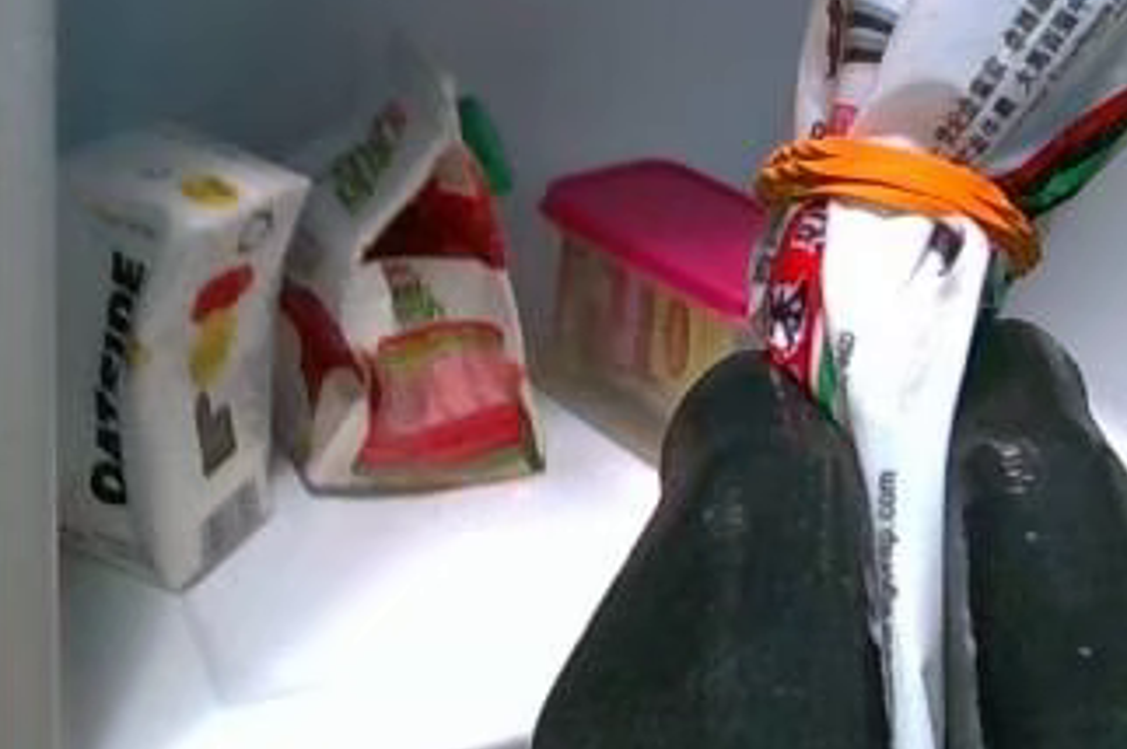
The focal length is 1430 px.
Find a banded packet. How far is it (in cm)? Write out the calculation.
Pixel: (176, 218)
Endpoints: (138, 572), (190, 134)
Apparent size = sqrt((190 - 138)^2 + (572 - 134)^2) = 441 px
Real size ≈ 10.3 cm
Distance = focal length * real size / apparent size = 1430 * 10.3 / 441 = 33.4 cm
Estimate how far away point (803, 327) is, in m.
0.085
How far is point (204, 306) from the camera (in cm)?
31.8
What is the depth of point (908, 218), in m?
0.088
